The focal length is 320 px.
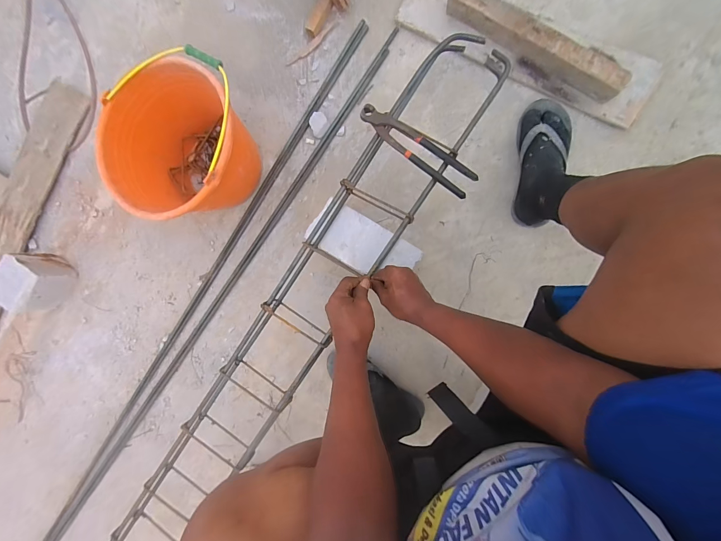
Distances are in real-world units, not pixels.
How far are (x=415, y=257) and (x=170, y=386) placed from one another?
81.5cm

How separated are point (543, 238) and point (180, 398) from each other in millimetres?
1057

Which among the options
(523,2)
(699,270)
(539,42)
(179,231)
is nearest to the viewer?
(699,270)

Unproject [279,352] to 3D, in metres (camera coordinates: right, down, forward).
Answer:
(-0.218, 0.221, 0.848)

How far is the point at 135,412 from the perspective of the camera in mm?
940

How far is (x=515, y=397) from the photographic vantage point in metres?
0.340

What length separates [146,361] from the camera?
0.921m

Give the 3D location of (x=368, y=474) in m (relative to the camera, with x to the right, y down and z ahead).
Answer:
(0.008, 0.208, 0.323)

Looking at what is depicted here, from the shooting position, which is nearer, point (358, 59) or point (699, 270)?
point (699, 270)

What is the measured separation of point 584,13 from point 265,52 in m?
0.740

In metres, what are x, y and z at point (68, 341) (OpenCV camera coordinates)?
(-0.925, 0.223, 1.000)

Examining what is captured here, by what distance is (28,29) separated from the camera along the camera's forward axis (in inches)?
37.70

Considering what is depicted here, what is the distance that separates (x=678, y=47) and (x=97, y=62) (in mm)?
1451

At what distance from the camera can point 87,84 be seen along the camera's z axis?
922mm

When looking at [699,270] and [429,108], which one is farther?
[429,108]

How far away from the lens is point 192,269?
35.02 inches

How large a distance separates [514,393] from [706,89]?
2.596ft

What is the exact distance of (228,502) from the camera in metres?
0.349

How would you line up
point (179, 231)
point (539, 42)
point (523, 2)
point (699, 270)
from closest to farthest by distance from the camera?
point (699, 270) < point (539, 42) < point (523, 2) < point (179, 231)

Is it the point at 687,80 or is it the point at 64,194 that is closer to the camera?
the point at 687,80

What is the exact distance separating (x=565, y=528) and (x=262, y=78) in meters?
0.991

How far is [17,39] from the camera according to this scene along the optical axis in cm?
96.5

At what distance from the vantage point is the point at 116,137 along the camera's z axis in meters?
0.658
